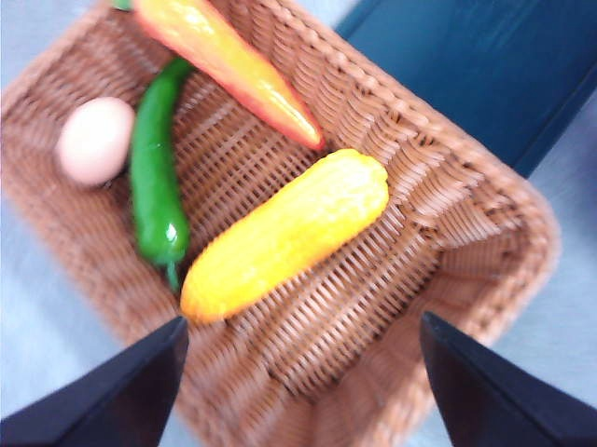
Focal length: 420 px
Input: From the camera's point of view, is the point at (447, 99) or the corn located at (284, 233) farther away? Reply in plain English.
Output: Between the corn located at (284, 233) and the point at (447, 99), the more distant from the lens is the point at (447, 99).
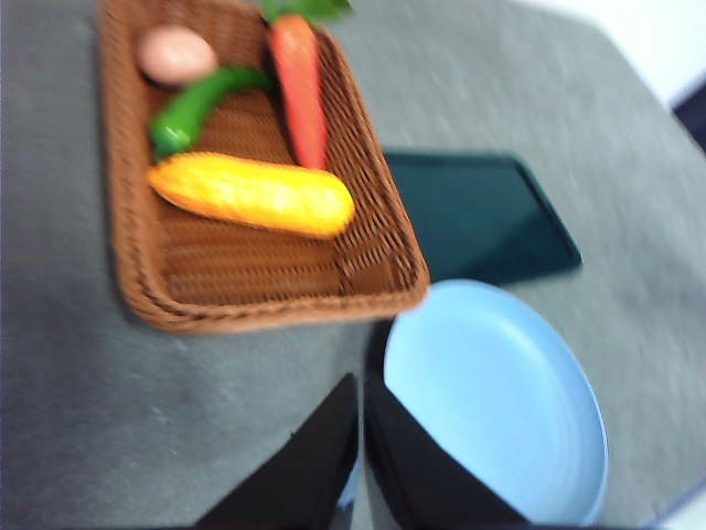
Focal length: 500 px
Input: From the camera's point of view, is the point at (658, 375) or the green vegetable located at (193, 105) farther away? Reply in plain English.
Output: Between the green vegetable located at (193, 105) and the point at (658, 375), the more distant from the lens is the point at (658, 375).
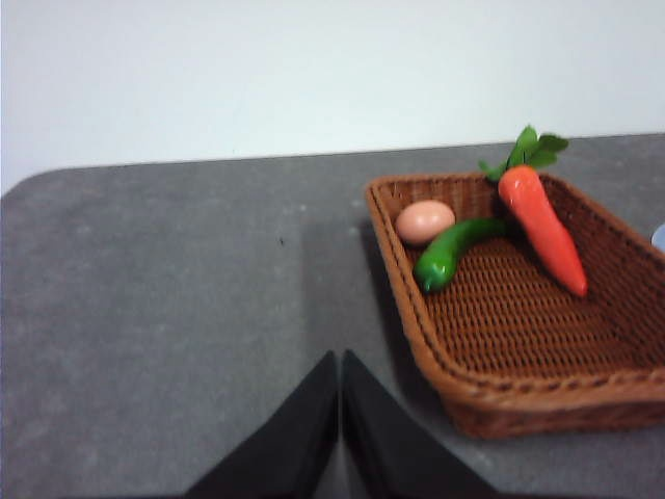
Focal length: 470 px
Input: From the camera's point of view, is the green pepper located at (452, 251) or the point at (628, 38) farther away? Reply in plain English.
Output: Between the point at (628, 38) and the green pepper located at (452, 251), the more distant from the lens is the point at (628, 38).
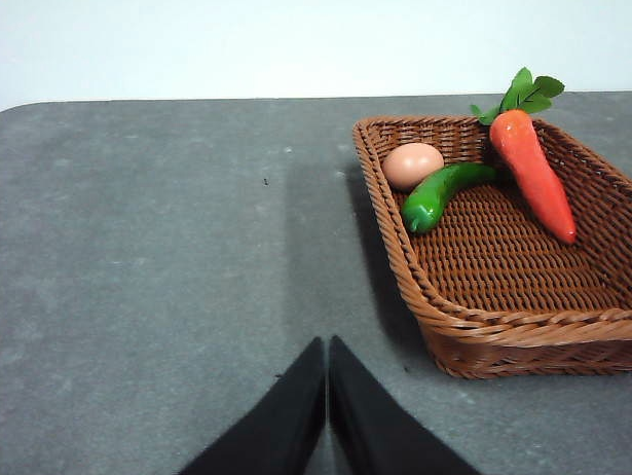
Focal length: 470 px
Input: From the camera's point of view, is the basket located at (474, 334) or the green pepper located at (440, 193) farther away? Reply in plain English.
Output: Between the green pepper located at (440, 193) and the basket located at (474, 334), the more distant from the lens is the green pepper.
